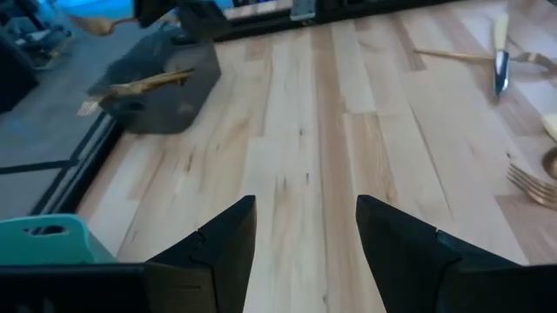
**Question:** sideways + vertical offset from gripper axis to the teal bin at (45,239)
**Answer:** 24.4 cm to the left, 11.4 cm down

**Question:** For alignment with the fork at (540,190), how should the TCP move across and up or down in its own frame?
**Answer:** 23.2 cm to the right, 6.2 cm down

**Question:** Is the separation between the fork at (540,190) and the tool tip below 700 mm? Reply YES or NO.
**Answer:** YES

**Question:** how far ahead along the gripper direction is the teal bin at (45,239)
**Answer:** 13.5 cm

